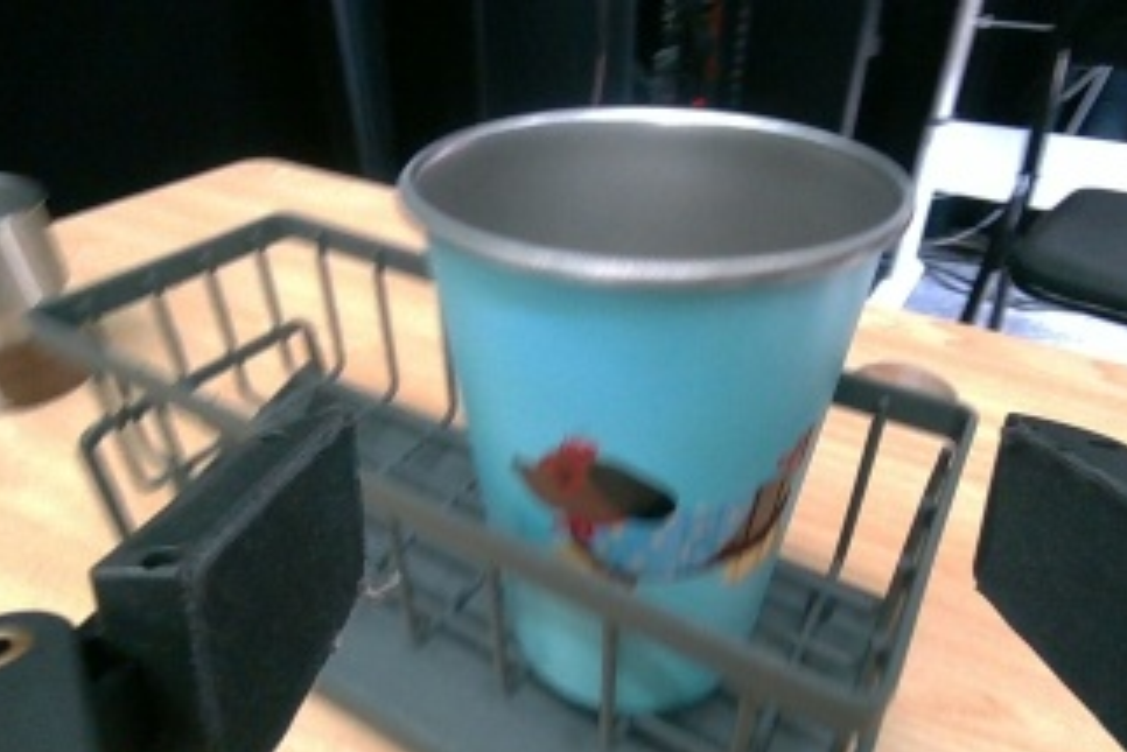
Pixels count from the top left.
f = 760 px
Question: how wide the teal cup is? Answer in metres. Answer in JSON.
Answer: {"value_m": 0.073}

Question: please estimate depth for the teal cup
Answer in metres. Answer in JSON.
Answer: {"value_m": 0.170}

